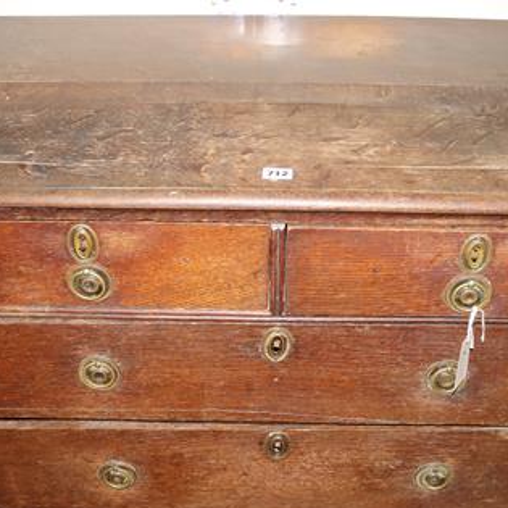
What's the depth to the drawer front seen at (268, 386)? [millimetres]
1567 mm
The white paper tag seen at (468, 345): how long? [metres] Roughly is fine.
0.10 m
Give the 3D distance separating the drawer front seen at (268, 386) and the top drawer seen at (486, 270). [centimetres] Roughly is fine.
30 cm
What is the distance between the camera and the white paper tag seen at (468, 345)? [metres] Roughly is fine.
1.50 m
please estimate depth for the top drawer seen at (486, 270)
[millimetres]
1460 mm
